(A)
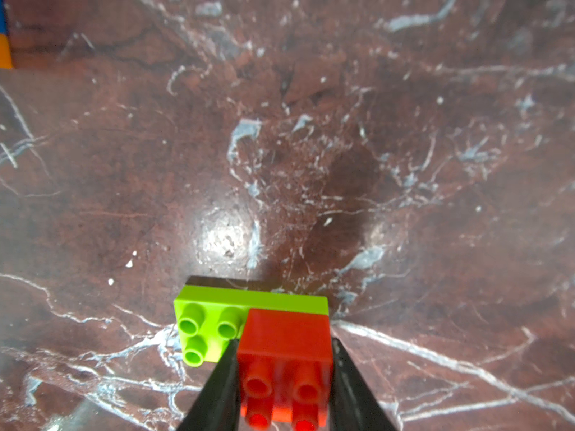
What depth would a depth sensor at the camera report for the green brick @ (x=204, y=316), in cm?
10.2 cm.
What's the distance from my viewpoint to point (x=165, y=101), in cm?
8.1 cm.
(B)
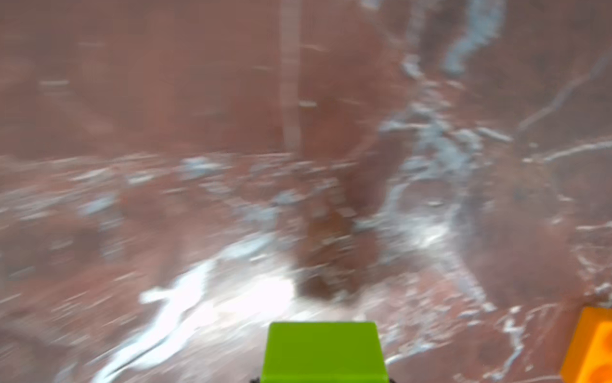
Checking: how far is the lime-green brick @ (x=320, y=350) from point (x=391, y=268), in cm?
4.7 cm.
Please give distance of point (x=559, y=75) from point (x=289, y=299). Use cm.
11.8 cm.
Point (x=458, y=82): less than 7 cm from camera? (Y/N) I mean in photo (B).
N.
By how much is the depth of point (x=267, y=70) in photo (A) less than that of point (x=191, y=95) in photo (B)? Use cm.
3.7 cm.
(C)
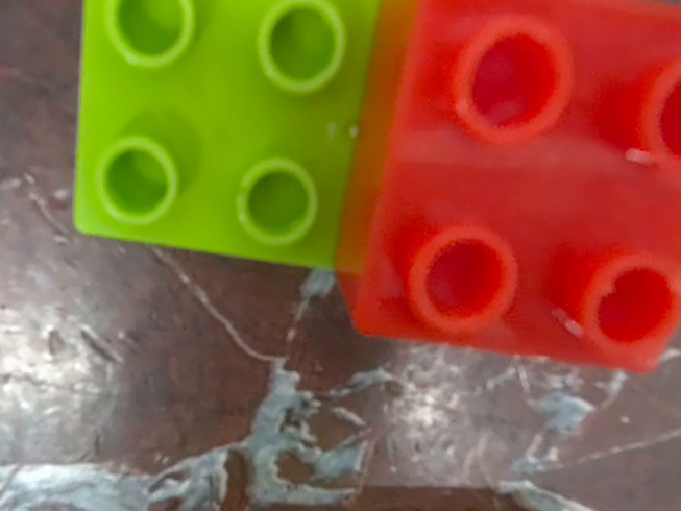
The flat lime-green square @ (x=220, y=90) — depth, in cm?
8.0 cm.
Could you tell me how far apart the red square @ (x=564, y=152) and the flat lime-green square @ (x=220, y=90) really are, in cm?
3.7 cm.
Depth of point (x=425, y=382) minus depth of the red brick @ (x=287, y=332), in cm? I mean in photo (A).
2.9 cm.
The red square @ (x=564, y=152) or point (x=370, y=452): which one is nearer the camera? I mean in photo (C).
The red square @ (x=564, y=152).
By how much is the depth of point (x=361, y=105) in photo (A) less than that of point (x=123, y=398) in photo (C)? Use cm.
2.3 cm.
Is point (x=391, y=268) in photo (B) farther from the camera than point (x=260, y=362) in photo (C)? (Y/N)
Y.
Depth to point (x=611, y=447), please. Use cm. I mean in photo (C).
11.2 cm.
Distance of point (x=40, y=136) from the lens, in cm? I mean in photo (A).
8.9 cm.
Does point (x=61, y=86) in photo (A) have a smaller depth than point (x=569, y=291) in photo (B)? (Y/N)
Y.
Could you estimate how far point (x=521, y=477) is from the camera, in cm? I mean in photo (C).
11.2 cm.
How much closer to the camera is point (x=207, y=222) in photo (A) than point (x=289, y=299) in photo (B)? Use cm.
3.3 cm.
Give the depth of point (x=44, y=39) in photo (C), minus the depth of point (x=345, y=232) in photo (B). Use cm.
-3.4 cm.
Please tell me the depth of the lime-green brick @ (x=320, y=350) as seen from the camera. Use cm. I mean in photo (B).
8.6 cm.
